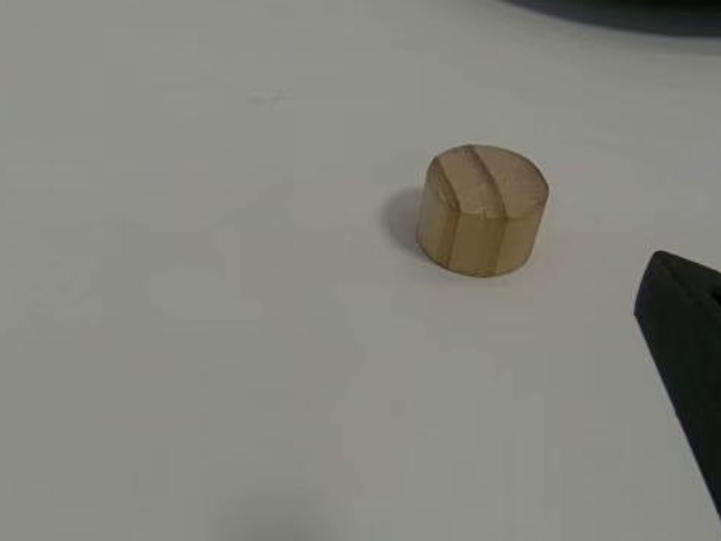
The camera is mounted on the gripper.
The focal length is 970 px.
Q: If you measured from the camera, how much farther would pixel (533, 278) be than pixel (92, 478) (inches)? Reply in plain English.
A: Pixel (533, 278) is farther by 2.6 inches.
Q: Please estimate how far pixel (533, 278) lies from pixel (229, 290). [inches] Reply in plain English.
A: Around 3.2 inches.
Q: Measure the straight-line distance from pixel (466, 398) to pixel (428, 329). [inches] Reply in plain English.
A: Just about 0.9 inches.
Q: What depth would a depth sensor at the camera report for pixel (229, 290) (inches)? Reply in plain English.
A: Close to 10.0 inches.
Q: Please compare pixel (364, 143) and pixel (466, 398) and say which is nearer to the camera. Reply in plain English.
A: Looks like pixel (466, 398).
